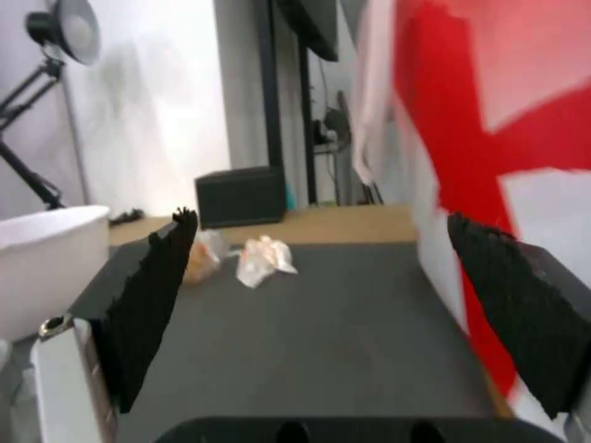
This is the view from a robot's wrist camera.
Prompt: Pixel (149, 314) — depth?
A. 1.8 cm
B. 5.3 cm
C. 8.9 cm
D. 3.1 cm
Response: C.

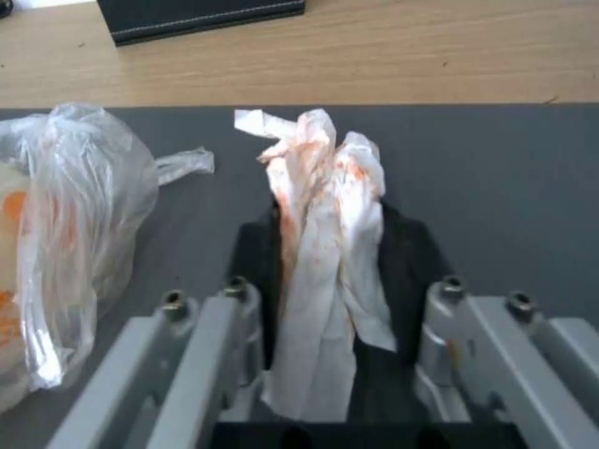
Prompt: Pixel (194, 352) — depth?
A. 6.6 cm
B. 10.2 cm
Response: A.

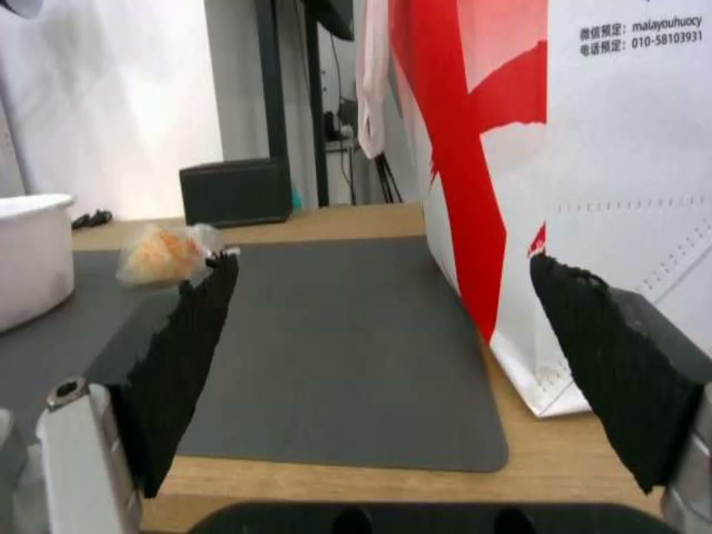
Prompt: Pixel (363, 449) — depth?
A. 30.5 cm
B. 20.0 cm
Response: B.

